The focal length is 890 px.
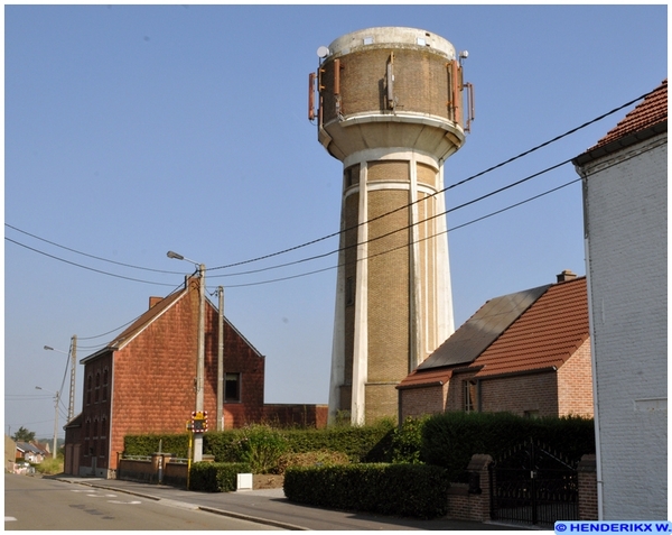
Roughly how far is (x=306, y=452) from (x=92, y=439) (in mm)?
19569

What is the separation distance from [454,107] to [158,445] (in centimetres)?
2087

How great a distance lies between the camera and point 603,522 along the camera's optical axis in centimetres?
1522

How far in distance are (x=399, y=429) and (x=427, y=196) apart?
33.4ft

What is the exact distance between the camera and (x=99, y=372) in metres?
49.7

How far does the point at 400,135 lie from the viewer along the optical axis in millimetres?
39281

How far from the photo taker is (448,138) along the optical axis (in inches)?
1596

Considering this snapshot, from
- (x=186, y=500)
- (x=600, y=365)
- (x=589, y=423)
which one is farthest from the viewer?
(x=186, y=500)

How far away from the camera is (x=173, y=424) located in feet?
153

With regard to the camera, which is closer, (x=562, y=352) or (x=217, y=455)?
(x=562, y=352)

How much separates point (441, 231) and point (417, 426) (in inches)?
491

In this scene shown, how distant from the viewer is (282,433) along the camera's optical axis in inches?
1387

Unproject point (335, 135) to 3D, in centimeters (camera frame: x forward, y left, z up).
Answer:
(3988, 3, 594)

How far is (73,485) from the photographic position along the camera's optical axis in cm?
3900

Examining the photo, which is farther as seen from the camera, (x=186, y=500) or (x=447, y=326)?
(x=447, y=326)

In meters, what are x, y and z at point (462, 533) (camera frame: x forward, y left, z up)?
(16.55, -2.35, -4.95)

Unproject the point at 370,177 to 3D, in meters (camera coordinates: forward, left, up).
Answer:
(39.50, -1.52, 3.99)

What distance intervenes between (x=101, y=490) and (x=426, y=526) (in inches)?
730

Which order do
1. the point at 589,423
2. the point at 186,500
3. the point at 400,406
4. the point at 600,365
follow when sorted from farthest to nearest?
the point at 400,406, the point at 186,500, the point at 589,423, the point at 600,365

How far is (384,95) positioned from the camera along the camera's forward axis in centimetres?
3862

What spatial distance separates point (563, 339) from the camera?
86.9 feet

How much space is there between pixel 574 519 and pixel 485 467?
2.27 metres

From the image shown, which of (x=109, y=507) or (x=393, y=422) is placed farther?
(x=393, y=422)
